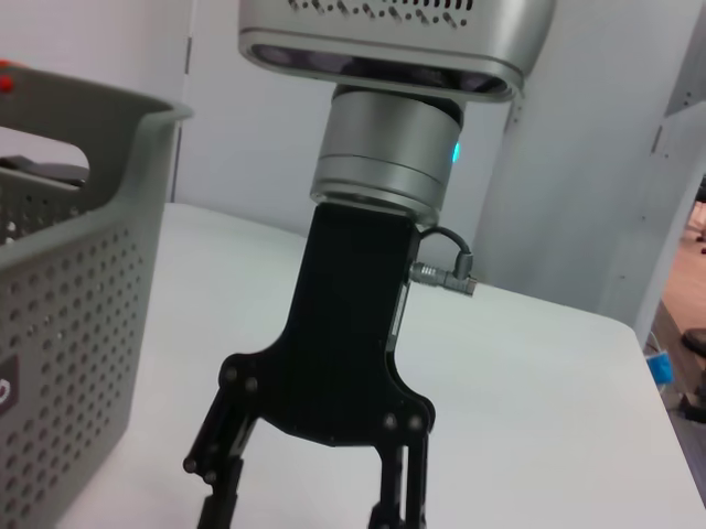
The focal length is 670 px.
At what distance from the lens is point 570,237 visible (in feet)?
2.92

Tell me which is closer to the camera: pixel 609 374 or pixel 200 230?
pixel 609 374

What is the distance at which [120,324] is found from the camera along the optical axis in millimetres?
327

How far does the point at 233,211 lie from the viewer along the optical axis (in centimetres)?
87.3

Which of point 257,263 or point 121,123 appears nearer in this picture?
point 121,123

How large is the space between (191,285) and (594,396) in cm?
36.8

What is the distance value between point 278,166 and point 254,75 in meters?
0.11

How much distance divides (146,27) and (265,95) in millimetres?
153

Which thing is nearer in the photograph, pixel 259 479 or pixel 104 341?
pixel 104 341

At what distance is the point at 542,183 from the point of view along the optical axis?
841mm

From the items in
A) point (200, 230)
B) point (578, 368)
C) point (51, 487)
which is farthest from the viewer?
point (200, 230)

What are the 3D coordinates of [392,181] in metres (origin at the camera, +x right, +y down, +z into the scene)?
(0.016, -0.030, 0.229)

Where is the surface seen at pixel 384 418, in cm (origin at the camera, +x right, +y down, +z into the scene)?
(1.3, 5.2, 23.6)

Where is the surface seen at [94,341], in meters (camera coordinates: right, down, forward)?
(-0.112, 0.032, 0.300)

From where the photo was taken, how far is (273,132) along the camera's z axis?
0.84 metres

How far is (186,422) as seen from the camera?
1.374 feet

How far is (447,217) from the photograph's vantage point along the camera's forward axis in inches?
32.93

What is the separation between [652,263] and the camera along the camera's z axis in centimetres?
175.7

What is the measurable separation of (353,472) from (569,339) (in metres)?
0.35

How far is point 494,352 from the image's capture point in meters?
0.61

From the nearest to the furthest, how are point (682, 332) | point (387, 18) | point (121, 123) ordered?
1. point (387, 18)
2. point (121, 123)
3. point (682, 332)

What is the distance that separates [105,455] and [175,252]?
0.37 metres

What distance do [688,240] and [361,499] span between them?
16.869ft
